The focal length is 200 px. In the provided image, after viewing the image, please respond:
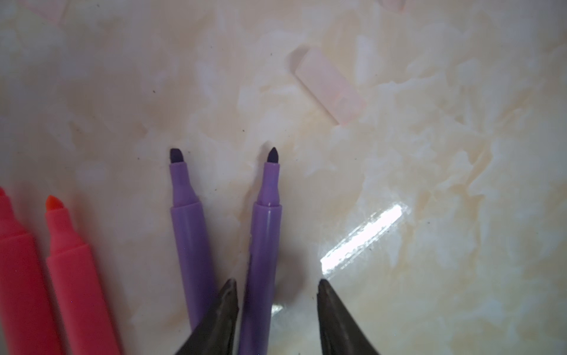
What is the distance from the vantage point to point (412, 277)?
11.0 centimetres

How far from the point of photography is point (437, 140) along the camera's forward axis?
0.11 metres

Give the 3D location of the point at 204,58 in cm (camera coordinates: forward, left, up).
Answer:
(10.4, 3.7, 5.8)

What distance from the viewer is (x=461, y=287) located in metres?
0.11

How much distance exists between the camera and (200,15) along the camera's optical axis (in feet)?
0.34

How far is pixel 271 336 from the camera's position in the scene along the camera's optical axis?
11.0 cm

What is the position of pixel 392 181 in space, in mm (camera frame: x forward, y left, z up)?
(108, -63, -2)

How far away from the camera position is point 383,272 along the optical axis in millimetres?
110

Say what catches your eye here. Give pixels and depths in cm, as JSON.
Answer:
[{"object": "purple pen", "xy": [265, 245], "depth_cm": 9.5}, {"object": "pink-red pens", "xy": [73, 277], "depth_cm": 9.7}, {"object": "tabletop", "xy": [460, 184], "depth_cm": 10.9}]

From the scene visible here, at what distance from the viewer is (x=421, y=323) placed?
0.11m

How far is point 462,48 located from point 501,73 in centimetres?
2.5

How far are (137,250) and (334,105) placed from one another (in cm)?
12.8

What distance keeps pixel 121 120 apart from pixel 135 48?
0.116ft

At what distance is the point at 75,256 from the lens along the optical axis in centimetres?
9.8

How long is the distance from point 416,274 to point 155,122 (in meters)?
0.16
